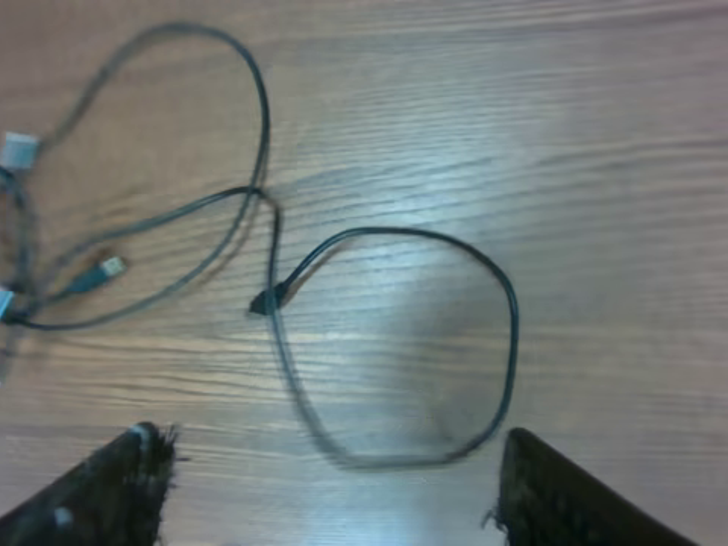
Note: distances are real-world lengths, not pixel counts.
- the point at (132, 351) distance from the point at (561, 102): 371mm.
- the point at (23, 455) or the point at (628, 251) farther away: The point at (23, 455).
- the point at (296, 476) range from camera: 371mm.
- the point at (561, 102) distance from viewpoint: 340mm.
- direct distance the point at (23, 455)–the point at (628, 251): 501mm.
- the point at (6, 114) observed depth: 398mm.
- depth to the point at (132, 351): 386mm.
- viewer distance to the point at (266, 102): 368mm.
